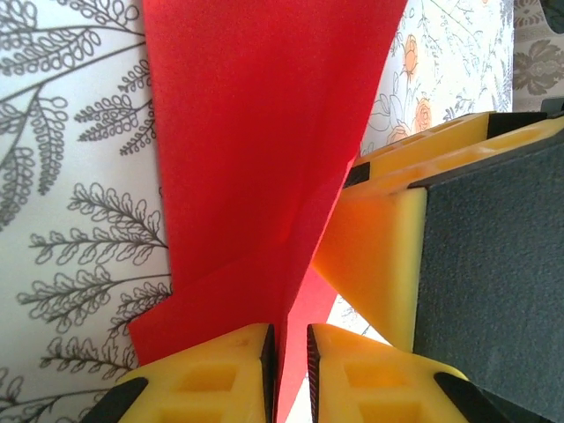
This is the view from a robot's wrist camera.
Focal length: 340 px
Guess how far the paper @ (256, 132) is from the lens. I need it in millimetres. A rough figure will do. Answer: 89mm.
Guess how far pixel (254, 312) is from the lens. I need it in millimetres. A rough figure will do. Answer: 91mm.
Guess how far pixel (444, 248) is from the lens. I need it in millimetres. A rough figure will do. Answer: 64mm.
